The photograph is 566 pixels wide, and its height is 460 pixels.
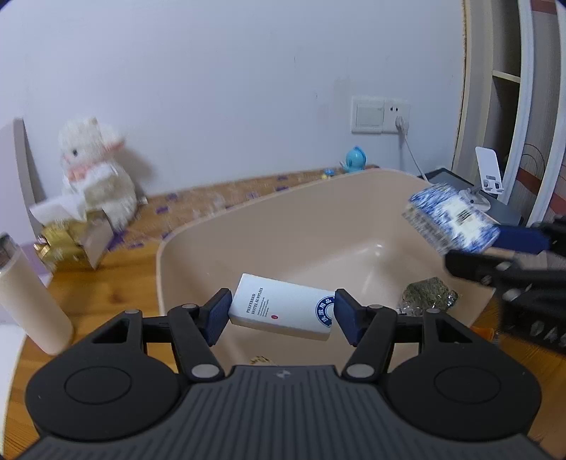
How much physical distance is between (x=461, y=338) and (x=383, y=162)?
2.152 feet

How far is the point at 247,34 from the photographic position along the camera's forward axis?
1.344 ft

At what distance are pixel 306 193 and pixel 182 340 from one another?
0.22 m

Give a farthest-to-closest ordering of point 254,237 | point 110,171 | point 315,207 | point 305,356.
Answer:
point 110,171
point 315,207
point 254,237
point 305,356

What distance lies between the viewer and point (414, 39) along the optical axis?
0.47 meters

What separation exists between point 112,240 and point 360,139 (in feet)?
1.93

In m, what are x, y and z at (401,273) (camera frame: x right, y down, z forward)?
(0.150, 0.056, 0.312)

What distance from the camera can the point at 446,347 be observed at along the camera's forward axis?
0.06 metres

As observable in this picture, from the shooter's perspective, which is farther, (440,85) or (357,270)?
(440,85)

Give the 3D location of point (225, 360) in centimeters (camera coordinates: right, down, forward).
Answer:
(-5.6, 12.3, 22.4)

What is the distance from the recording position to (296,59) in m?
0.46

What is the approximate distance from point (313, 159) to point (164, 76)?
38.2 centimetres

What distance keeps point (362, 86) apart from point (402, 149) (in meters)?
0.22

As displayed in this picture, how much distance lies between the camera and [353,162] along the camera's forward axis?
545 mm

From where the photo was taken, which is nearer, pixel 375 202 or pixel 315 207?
pixel 315 207

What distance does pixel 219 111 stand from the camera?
1.607 feet

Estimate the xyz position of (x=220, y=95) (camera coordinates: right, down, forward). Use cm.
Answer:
(-12.8, -27.0, 47.1)

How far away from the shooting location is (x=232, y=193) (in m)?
0.53

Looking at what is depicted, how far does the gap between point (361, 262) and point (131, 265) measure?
1.100 feet

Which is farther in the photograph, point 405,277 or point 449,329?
point 405,277

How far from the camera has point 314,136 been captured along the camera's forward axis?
1.877 feet

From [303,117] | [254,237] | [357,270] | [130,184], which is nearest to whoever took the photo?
[254,237]

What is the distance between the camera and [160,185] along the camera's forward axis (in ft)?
1.78
